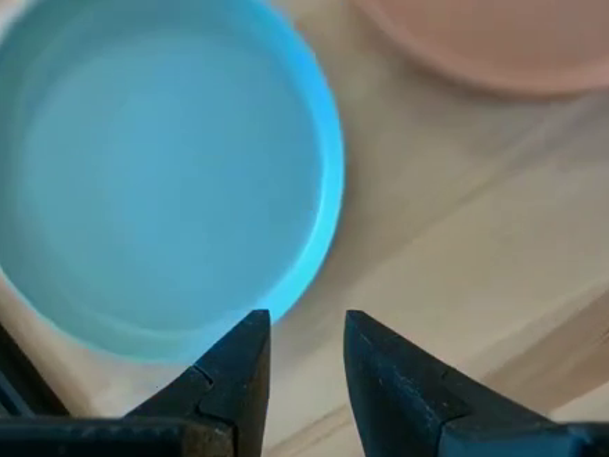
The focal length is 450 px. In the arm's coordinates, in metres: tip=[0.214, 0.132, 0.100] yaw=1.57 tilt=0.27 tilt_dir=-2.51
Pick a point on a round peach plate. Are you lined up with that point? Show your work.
Round peach plate: at (528, 47)
Going straight down, the gripper lands at: (330, 260)
Offset right in the image ≈ 0.083 m
Offset up in the image ≈ 0.095 m
Image right, in the arm's axes = (cos(yaw), sin(yaw)) = (cos(1.57), sin(1.57)) = (0.001, 1.000)
Image up, in the arm's axes = (-sin(yaw), cos(yaw)) = (-1.000, 0.001)
Move = offset right × image right + offset up × image up = 0.083 × (0.001, 1.000) + 0.095 × (-1.000, 0.001) = (-0.095, 0.083) m
New position = tip + move = (0.214, 0.132) + (-0.095, 0.083) = (0.119, 0.215) m
Length of the move = √((-0.095)² + 0.083²) = 0.126 m
Lined up (within 0.02 m)? 0.126 ≥ 0.02, so no
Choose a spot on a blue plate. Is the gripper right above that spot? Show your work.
Blue plate: at (155, 168)
Going straight down, the gripper lands at: (330, 260)
Offset right in the image ≈ -0.088 m
Offset up in the image ≈ 0.046 m
Image right, in the arm's axes = (cos(yaw), sin(yaw)) = (cos(1.57), sin(1.57)) = (0.001, 1.000)
Image up, in the arm's axes = (-sin(yaw), cos(yaw)) = (-1.000, 0.001)
Move = offset right × image right + offset up × image up = -0.088 × (0.001, 1.000) + 0.046 × (-1.000, 0.001) = (-0.046, -0.088) m
New position = tip + move = (0.214, 0.132) + (-0.046, -0.088) = (0.168, 0.044) m
Length of the move = √((-0.046)² + (-0.088)²) = 0.099 m
Lined up (within 0.02 m)? 0.099 ≥ 0.02, so no
